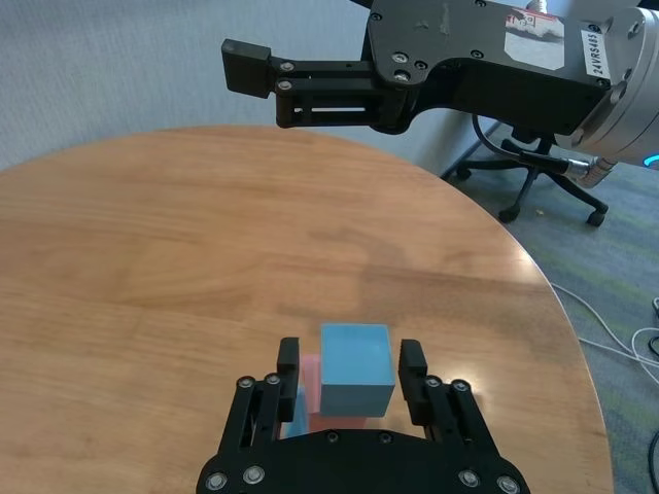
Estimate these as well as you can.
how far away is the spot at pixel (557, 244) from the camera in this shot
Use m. 1.529 metres.
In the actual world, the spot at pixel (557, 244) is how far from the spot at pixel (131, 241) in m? 1.580 metres.
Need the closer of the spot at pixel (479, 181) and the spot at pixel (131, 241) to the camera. The spot at pixel (131, 241).
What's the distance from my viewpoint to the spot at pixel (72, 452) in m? 0.224 metres.
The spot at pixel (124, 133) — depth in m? 0.533 metres.
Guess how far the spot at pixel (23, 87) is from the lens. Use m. 0.422 metres.
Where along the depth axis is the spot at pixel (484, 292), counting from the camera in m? 0.320 metres.
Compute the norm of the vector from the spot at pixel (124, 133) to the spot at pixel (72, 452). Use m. 0.428 metres.
